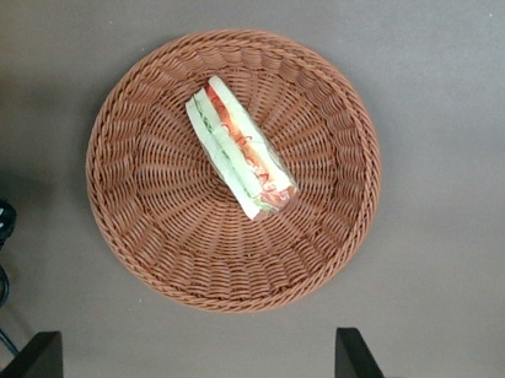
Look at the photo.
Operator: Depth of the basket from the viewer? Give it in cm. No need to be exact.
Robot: about 52 centimetres
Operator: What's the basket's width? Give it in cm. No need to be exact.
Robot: about 29 centimetres
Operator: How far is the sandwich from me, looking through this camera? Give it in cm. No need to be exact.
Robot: about 42 centimetres
